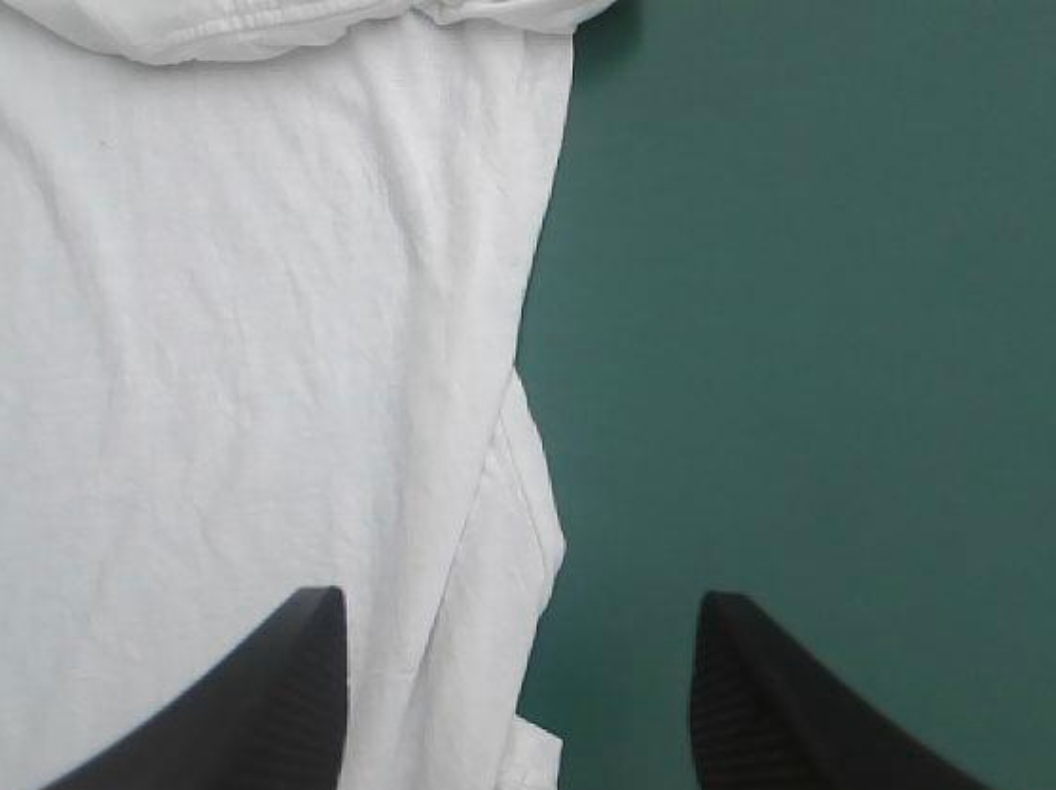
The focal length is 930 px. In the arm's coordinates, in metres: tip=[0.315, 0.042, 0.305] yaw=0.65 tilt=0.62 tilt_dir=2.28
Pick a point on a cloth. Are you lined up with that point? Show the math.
Cloth: at (215, 294)
Going straight down, the gripper lands at: (532, 656)
Offset right in the picture ≈ -0.127 m
Offset up in the picture ≈ 0.135 m
Picture right, in the arm's axes = (cos(yaw), sin(yaw)) = (cos(0.65), sin(0.65)) = (0.796, 0.605)
Picture up, in the arm's axes = (-sin(yaw), cos(yaw)) = (-0.605, 0.796)
Move = offset right × picture right + offset up × picture up = -0.127 × (0.796, 0.605) + 0.135 × (-0.605, 0.796) = (-0.183, 0.031) m
Goal = tip + move = (0.315, 0.042) + (-0.183, 0.031) = (0.132, 0.073) m
Length of the move = √((-0.183)² + 0.031²) = 0.186 m
Lined up (within 0.02 m)? 0.186 ≥ 0.02, so no
